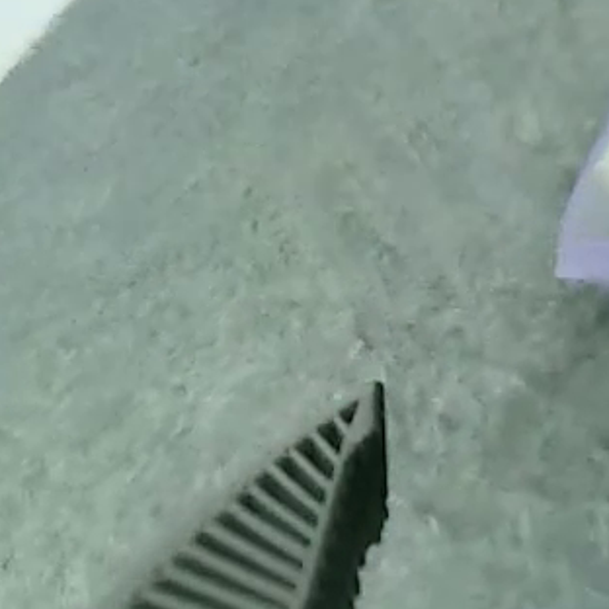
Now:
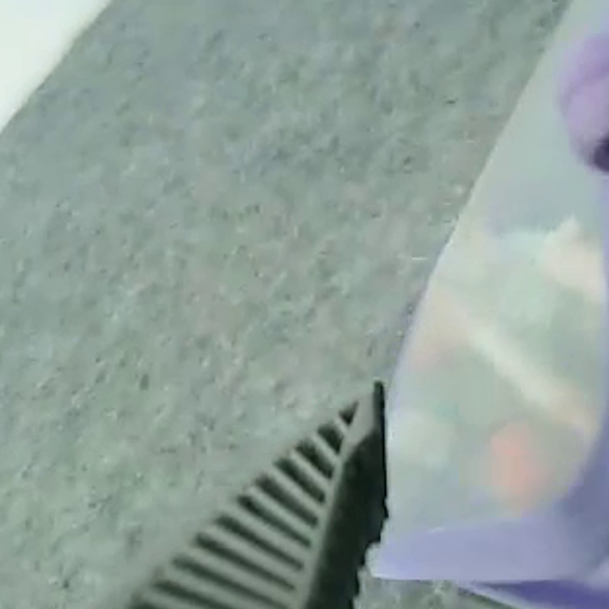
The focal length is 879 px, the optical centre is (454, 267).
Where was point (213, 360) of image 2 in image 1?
[436, 68]
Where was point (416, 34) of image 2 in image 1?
out of view
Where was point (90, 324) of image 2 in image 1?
[319, 15]
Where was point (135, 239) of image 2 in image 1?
out of view
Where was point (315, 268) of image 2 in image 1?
out of view
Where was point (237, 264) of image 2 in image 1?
out of view
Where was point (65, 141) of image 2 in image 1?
out of view
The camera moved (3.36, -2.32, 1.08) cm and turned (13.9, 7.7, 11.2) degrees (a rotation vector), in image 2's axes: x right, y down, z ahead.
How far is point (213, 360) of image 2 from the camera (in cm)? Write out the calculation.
Same point in image 1: (436, 68)
Lens distortion: small
Without the rotation = (436, 68) rotated by (-13.9, -7.7, -11.2) degrees = (301, 301)
Disparity in x = 301 - 213 = 88 px
Pixels from centre = 301 - 454 = -153 px
Depth = (focal length * move right - pixels from centre * move ahead) / disparity = (879 * 3.36 - (-153) * 1.08) / 88 = (2953.44 - (-165.24)) / 88 = 3118.68 / 88 = 35.4 cm
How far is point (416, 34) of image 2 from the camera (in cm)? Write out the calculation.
Same point in image 1: out of view, so can't triangulate
Depth by eye: about 40.1 cm
